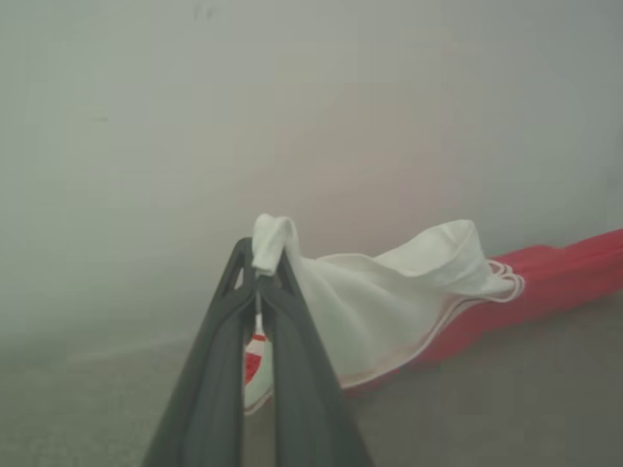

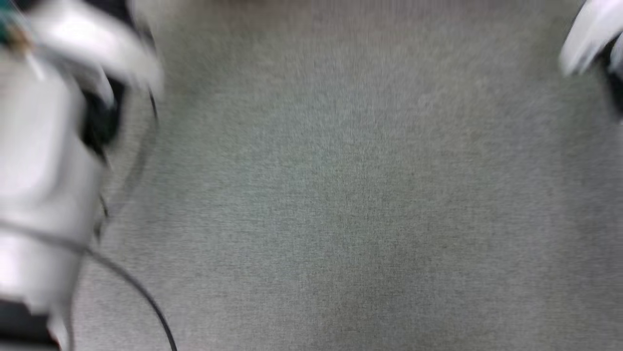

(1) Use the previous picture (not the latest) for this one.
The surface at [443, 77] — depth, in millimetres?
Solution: 381 mm.
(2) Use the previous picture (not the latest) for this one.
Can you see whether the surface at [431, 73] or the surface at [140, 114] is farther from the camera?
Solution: The surface at [431, 73].
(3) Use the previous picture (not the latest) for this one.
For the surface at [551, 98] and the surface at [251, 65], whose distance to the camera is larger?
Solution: The surface at [551, 98].
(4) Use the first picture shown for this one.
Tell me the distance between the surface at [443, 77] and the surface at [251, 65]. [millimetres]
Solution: 226 mm.
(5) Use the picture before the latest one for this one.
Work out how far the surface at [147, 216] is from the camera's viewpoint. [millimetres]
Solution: 349 mm.
